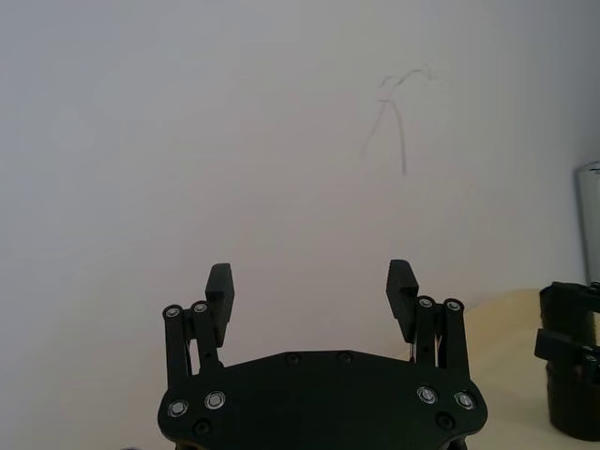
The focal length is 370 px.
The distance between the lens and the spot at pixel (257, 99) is 16 inches.
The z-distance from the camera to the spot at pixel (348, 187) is 19 inches.
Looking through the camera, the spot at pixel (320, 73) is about 17 inches away.
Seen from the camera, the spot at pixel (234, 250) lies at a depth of 16 inches.
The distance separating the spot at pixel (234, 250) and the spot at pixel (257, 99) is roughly 7 inches.
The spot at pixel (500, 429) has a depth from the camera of 17 inches.
